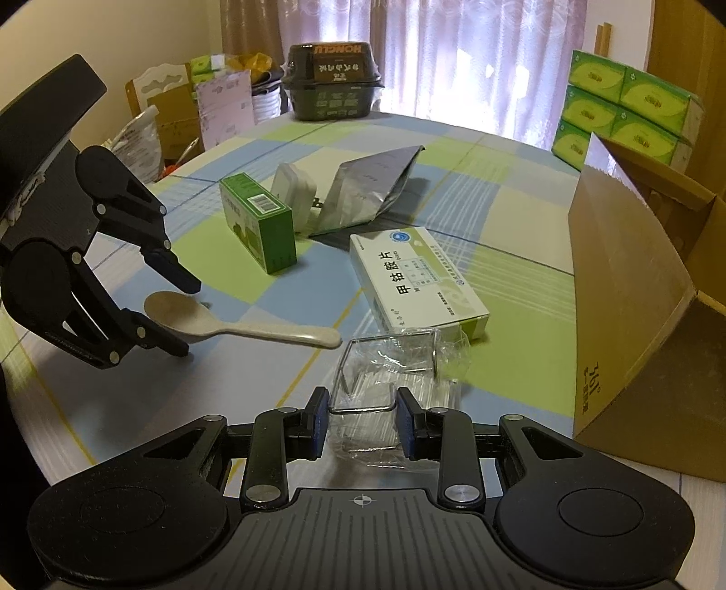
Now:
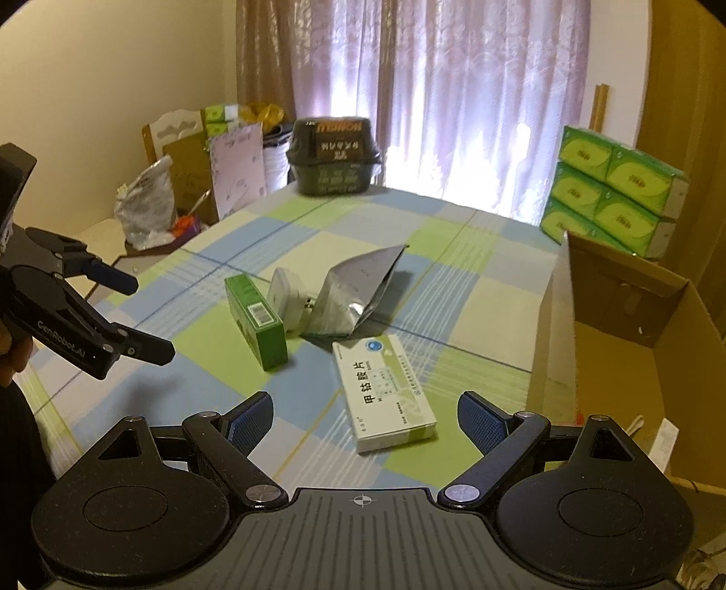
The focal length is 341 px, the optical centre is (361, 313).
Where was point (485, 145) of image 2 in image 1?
[483, 86]
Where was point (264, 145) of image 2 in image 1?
[253, 93]
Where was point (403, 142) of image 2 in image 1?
[397, 84]
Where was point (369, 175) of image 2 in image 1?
[370, 99]
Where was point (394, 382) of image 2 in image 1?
[431, 272]
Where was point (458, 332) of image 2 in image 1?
[488, 233]
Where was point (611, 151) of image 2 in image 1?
[624, 73]
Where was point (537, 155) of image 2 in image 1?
[536, 97]
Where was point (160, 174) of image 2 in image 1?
[146, 125]
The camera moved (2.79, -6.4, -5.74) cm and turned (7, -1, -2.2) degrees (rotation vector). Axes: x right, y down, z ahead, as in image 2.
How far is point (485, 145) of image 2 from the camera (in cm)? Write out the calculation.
Same point in image 1: (483, 86)
Lens distortion: too large to triangulate
Depth by eye ≈ 134.7 cm
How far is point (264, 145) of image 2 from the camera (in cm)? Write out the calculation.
Same point in image 1: (253, 93)
Lens distortion: too large to triangulate
Depth by eye ≈ 143.5 cm
